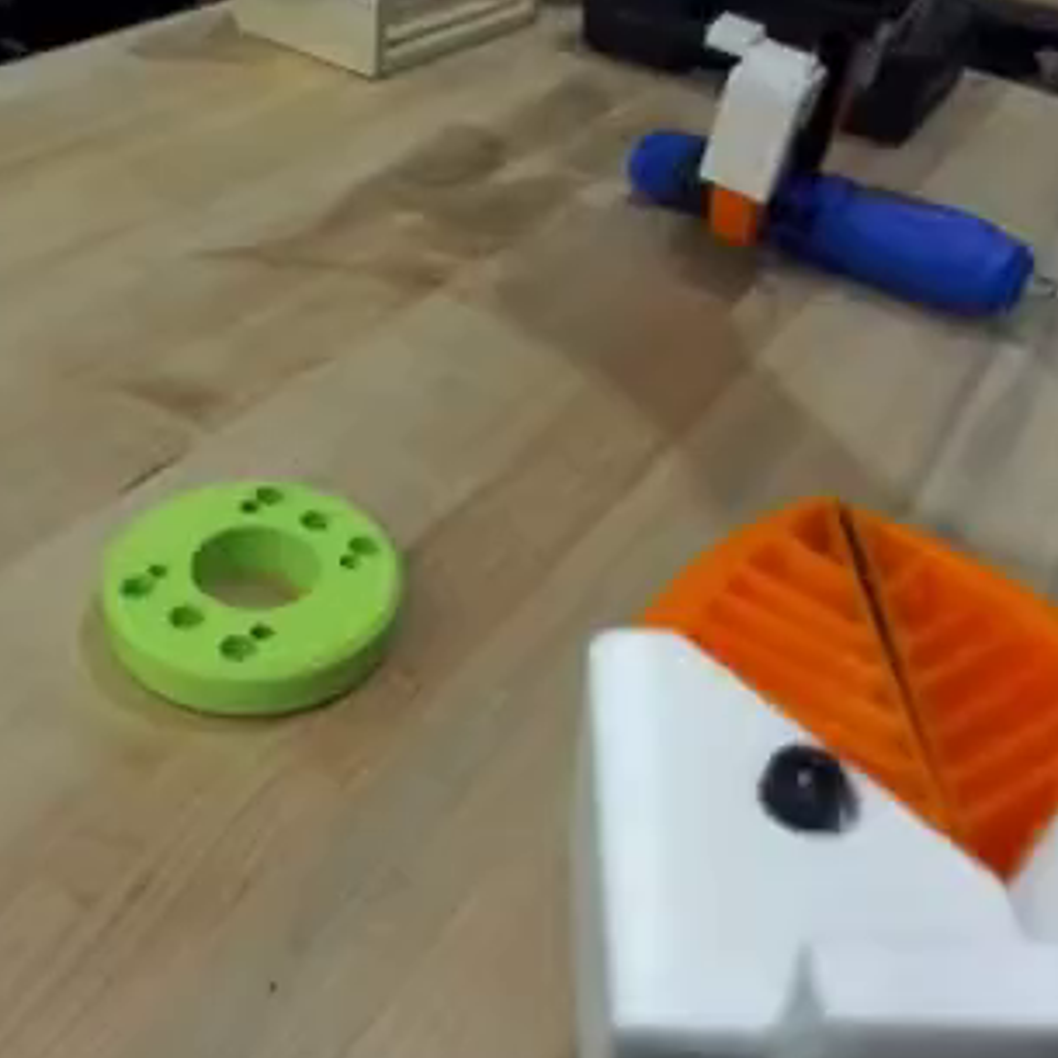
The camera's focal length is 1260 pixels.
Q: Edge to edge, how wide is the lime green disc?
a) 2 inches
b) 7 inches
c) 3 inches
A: c
